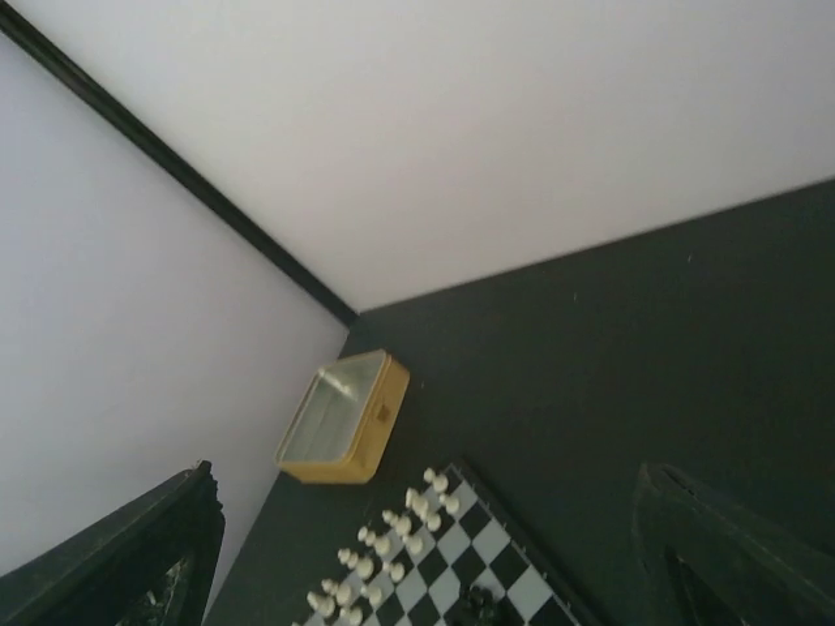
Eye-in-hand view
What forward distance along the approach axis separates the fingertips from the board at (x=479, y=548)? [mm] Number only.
270

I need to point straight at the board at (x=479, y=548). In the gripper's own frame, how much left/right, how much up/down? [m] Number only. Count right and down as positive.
[0.057, 0.344]

